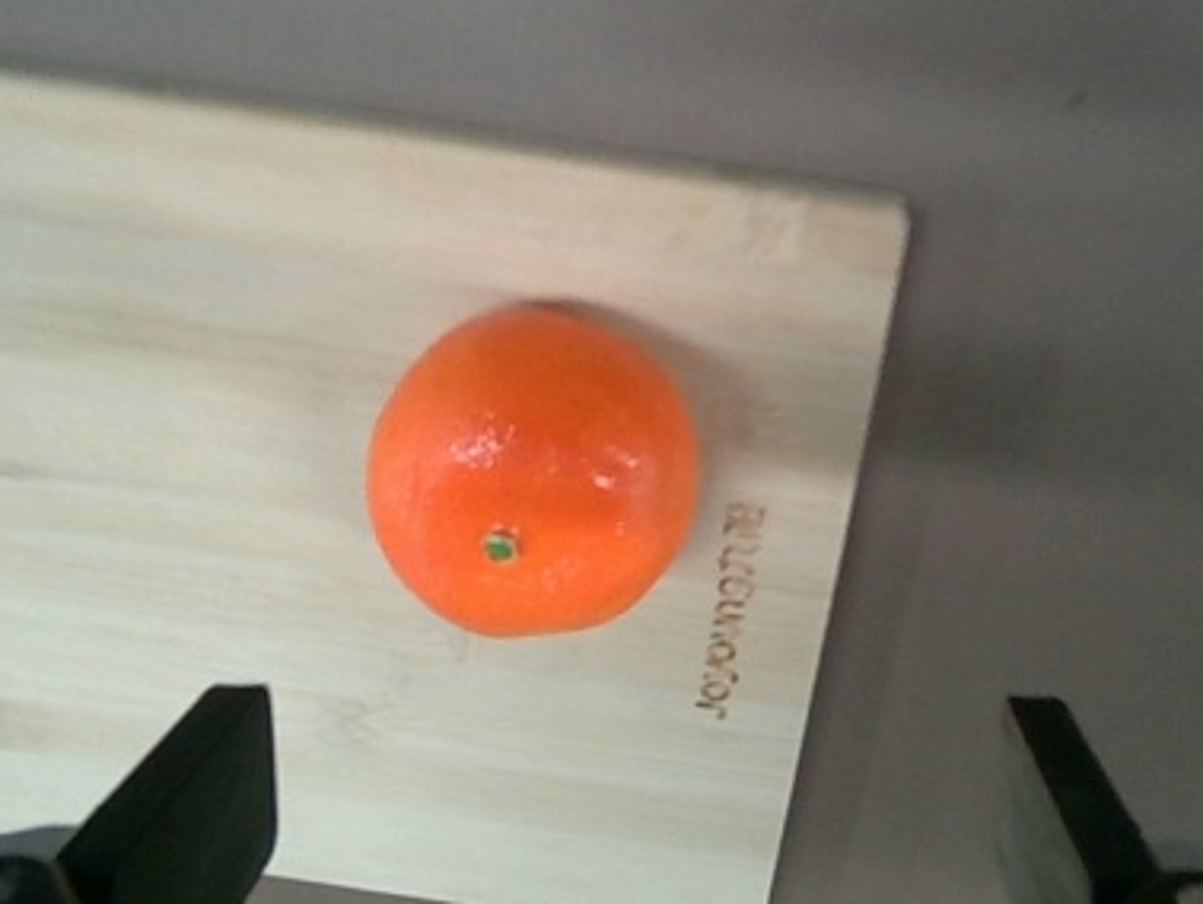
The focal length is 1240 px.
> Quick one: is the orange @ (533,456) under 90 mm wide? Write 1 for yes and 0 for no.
1
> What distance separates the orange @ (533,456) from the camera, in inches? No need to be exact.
10 in
